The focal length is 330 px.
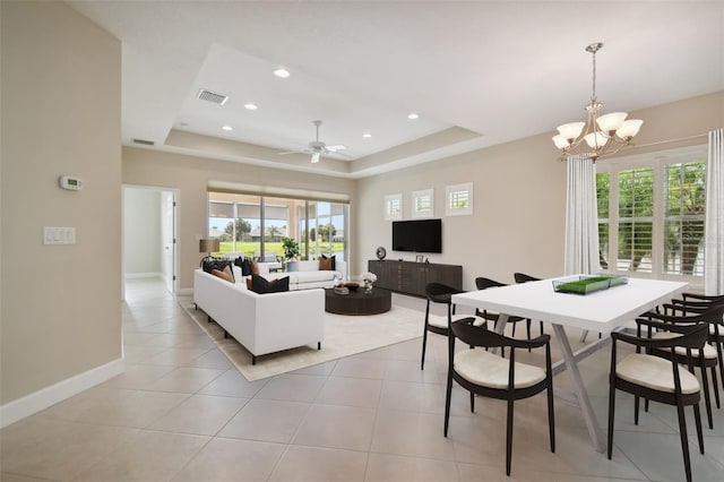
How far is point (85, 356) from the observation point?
267 cm

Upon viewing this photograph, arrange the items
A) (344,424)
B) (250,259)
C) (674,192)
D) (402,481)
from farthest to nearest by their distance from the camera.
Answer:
1. (250,259)
2. (674,192)
3. (344,424)
4. (402,481)

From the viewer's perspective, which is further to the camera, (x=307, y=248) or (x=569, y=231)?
(x=307, y=248)

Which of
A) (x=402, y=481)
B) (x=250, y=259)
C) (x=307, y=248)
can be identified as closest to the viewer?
(x=402, y=481)

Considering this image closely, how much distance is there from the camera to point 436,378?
291 cm

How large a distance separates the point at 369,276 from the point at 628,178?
157 inches

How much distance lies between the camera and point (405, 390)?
8.82ft

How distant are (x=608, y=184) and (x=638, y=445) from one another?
3978 millimetres

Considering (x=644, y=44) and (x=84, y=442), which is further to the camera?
(x=644, y=44)

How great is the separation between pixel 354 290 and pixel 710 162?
4903mm

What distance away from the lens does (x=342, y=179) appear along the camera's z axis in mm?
9211

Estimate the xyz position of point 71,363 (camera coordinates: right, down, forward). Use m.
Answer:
(-2.27, 0.96, 2.56)

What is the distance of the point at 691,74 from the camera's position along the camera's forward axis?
3451 millimetres

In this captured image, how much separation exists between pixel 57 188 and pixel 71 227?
12.3 inches

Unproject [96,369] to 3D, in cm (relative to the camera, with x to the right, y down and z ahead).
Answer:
(-222, 107, 274)

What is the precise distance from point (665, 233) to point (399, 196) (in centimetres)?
495

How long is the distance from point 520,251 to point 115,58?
5.93 metres

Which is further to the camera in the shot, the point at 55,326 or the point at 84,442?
the point at 55,326

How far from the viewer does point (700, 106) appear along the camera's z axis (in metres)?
3.93

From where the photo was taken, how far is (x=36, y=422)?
7.20 feet

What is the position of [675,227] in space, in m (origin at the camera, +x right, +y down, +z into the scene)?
(4.02, -0.17, 4.20)

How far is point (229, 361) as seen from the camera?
327 centimetres

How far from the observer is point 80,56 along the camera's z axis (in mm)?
2629
